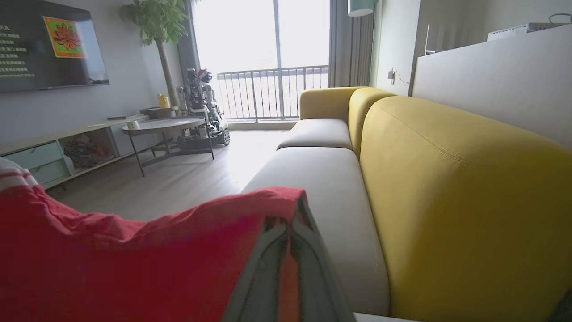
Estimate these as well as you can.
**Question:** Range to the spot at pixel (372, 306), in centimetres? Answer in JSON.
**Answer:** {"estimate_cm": 52.4}

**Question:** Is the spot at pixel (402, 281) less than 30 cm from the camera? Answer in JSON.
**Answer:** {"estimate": false}

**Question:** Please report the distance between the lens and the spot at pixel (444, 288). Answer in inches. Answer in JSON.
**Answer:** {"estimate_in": 16.8}

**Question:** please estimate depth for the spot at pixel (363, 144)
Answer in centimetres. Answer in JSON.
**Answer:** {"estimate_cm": 126.2}

